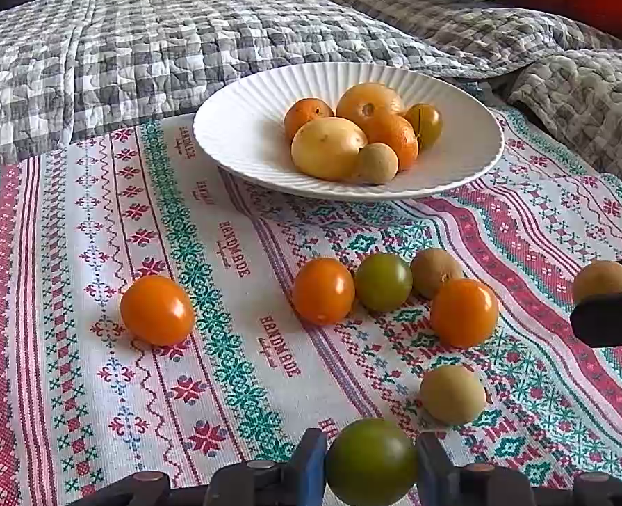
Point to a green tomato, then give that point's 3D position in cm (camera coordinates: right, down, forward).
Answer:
(372, 462), at (1.6, 5.6, 13.2)

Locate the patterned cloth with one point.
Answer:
(38, 405)

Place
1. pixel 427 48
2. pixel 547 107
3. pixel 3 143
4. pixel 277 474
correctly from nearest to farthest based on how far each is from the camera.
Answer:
1. pixel 277 474
2. pixel 3 143
3. pixel 547 107
4. pixel 427 48

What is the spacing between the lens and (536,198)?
33.4cm

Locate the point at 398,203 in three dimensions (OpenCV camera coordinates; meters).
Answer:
(0.055, -0.032, 0.325)

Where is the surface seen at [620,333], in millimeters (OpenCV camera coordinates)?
(99, 23, 144)

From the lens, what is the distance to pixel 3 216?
1.082 feet

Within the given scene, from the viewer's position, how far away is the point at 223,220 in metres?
0.307

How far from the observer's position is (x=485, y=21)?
1.700ft

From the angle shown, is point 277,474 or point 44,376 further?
point 44,376

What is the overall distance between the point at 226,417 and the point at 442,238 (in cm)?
16.7

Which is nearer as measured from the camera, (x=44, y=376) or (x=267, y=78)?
(x=44, y=376)

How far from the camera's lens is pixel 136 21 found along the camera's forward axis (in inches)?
19.61

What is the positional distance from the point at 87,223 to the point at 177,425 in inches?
6.37

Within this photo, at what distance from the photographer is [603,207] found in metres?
0.335

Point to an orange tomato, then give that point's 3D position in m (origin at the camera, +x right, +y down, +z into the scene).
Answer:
(158, 309), at (-0.073, 0.025, 0.237)

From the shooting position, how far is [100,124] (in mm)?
402

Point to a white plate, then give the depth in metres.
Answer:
(455, 172), 0.313 metres

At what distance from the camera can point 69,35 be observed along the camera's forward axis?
1.435ft

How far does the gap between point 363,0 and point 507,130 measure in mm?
398

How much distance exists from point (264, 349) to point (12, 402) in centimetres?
12.9
